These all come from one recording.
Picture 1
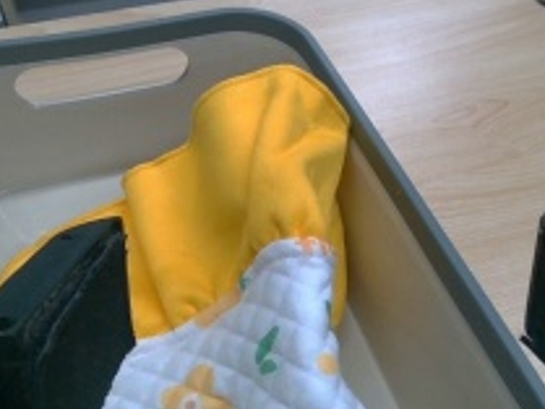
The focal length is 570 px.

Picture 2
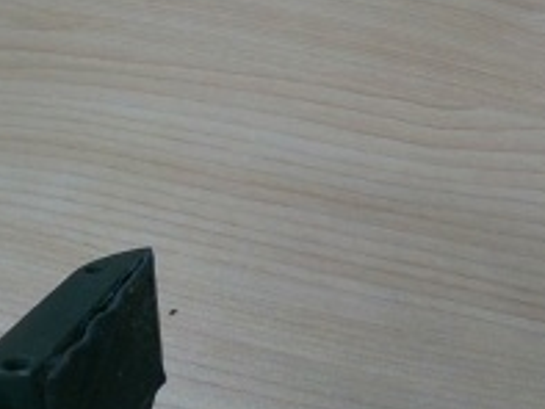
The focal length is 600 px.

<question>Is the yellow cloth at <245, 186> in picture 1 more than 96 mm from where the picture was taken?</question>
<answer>yes</answer>
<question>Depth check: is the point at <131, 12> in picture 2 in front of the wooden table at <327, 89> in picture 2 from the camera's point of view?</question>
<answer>no</answer>
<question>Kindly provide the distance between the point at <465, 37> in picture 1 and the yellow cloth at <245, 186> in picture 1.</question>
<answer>Roughly 309 mm in a straight line.</answer>
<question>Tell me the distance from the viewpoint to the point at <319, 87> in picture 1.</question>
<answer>Maybe 224 mm.</answer>
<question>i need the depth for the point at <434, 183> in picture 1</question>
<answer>Its depth is about 334 mm.</answer>
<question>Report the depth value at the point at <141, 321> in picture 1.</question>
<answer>Its depth is about 219 mm.</answer>
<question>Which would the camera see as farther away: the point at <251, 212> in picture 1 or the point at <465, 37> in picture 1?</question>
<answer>The point at <465, 37> in picture 1, I'd say.</answer>
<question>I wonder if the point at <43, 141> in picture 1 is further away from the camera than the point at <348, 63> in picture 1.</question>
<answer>no</answer>
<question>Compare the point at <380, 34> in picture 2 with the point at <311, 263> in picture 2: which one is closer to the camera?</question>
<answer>The point at <311, 263> in picture 2, I think.</answer>
